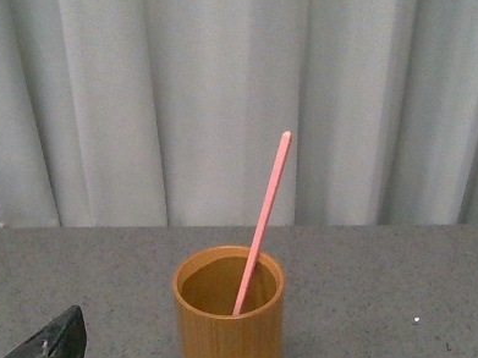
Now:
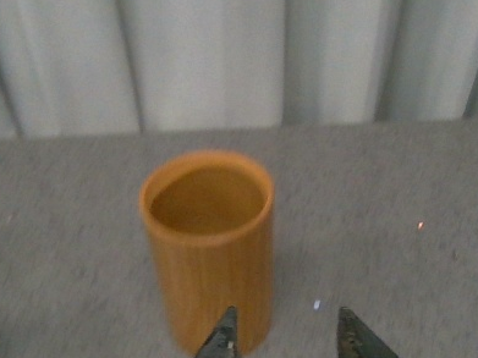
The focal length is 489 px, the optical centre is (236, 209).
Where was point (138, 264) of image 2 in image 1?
[162, 343]
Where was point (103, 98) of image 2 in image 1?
[137, 195]
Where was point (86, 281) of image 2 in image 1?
[114, 357]
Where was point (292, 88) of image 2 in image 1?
[303, 192]
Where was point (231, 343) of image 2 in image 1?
on the gripper
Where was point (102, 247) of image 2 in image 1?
[130, 327]
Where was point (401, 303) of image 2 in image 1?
out of view
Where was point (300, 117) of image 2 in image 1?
[309, 218]
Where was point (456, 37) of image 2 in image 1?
[446, 153]
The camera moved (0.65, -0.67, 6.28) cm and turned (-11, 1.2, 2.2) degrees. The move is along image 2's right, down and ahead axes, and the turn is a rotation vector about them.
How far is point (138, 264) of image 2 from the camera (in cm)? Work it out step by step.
Same point in image 1: (162, 343)
Lens distortion: small
Corrected for the turn = (162, 343) rotated by (11, -1.2, -2.2) degrees = (157, 249)
Parallax in x = 157 − 138 = 19 px
Pixels from centre = 157 − 236 = -79 px
Depth = (focal length × move right − pixels from centre × move ahead) ÷ parallax = (489 × 0.65 − (-79) × 6.28) ÷ 19 = (317.85 − (-496.12)) ÷ 19 = 813.97 ÷ 19 = 42.8 cm
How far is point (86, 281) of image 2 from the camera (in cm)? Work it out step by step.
Same point in image 1: (114, 357)
Lens distortion: small
Corrected for the turn = (114, 357) rotated by (11, -1.2, -2.2) degrees = (112, 264)
Parallax in x = 112 − 86 = 26 px
Pixels from centre = 112 − 236 = -124 px
Depth = (focal length × move right − pixels from centre × move ahead) ÷ parallax = (489 × 0.65 − (-124) × 6.28) ÷ 26 = (317.85 − (-778.72)) ÷ 26 = 1096.57 ÷ 26 = 42.2 cm
